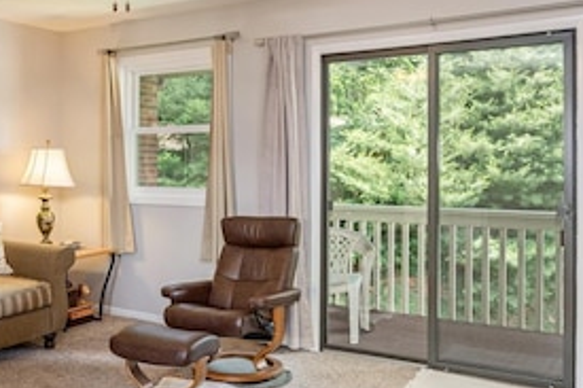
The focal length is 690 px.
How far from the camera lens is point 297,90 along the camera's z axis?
4.73m

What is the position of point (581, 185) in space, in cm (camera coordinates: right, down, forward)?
(152, -5, 419)

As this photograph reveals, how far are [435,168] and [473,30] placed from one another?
2.77 ft

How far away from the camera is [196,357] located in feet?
11.0

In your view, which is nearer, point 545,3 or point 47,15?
point 545,3

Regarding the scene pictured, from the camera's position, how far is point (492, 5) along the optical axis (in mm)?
4255

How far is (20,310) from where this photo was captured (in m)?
4.18

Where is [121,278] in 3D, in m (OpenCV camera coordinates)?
(-1.38, 0.69, 5.50)

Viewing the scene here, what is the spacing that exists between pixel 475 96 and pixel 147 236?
257cm

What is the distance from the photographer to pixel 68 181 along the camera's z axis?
17.1ft

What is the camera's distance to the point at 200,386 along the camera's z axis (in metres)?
3.85

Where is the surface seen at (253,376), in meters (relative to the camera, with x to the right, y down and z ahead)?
(-0.24, 1.04, 4.05)

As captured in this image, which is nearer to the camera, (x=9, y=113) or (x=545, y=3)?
(x=545, y=3)

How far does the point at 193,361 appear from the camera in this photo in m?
3.34

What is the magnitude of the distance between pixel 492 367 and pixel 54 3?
3.69 m

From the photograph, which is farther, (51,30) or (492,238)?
(51,30)

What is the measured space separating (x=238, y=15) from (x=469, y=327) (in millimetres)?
2557

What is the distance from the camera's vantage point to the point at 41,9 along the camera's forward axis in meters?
4.83

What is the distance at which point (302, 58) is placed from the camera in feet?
15.6

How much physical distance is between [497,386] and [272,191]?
5.74ft

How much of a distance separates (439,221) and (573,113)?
0.95 meters
